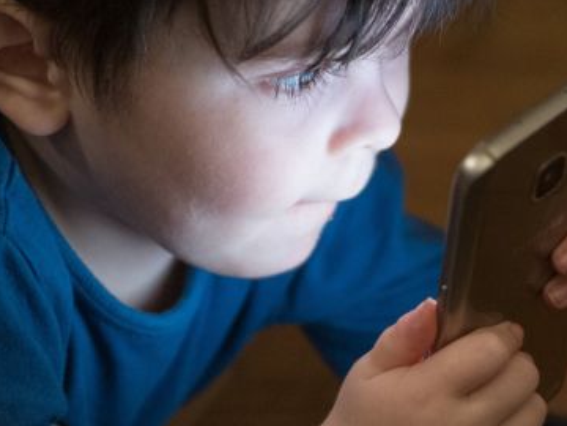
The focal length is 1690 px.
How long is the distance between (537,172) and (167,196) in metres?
0.15

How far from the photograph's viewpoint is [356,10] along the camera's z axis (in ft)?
1.91

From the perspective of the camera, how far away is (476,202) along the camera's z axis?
54cm

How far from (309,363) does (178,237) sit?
9.6 inches

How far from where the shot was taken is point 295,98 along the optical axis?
618 mm

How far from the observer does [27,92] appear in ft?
2.13

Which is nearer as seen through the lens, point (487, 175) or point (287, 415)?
point (487, 175)

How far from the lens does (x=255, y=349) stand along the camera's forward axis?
36.1 inches

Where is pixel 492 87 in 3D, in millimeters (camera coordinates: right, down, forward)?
(154, -92, 1248)

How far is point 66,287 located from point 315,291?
0.62 ft

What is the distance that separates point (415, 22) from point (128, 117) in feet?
0.37

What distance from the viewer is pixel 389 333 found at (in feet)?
1.93

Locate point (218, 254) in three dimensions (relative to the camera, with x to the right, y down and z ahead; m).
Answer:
(-0.03, 0.02, 0.67)

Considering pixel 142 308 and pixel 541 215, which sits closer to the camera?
pixel 541 215

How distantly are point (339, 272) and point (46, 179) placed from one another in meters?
0.19

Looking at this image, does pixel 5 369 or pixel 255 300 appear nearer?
pixel 5 369

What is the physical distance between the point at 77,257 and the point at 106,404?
93mm

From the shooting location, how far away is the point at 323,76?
2.02 ft

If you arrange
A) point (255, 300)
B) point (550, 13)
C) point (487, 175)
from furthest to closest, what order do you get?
1. point (550, 13)
2. point (255, 300)
3. point (487, 175)

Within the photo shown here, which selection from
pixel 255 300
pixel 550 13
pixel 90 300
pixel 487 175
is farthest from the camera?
pixel 550 13

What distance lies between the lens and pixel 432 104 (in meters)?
1.22

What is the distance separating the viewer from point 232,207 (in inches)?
25.5

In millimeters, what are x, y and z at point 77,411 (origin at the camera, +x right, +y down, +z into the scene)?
(-89, 86, 731)
